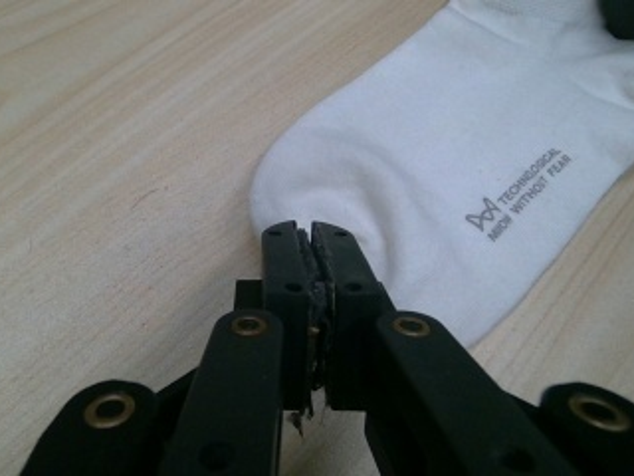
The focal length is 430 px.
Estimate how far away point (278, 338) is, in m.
0.066
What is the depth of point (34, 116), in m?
0.132
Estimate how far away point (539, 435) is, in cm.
4.9
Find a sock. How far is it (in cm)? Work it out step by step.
Location: (458, 157)
Opposite edges: (385, 58), (570, 238)
Size in pixels = √((570 − 385)² + (238 − 58)²) = 258 px
Physical size ≈ 8.1 cm
Depth = focal length × physical size / size in pixels = 430 × 8.1 / 258 = 13.5 cm
